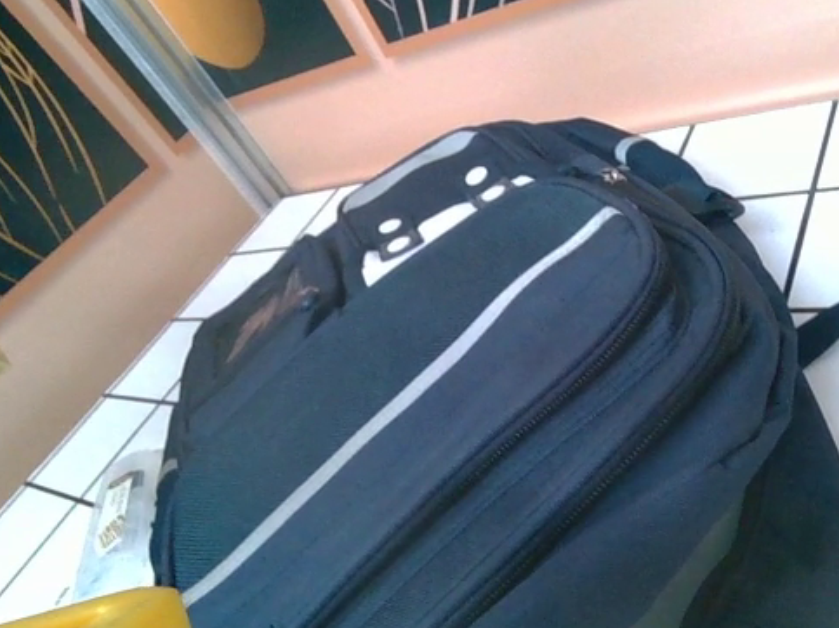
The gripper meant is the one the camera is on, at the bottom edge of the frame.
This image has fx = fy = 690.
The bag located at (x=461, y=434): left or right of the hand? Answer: I'd say left.
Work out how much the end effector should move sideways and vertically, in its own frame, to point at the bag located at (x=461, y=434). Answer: You'd move 0.018 metres to the left and 0.048 metres down.
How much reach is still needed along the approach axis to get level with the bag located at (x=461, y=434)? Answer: 0.125 metres in the pointing direction.
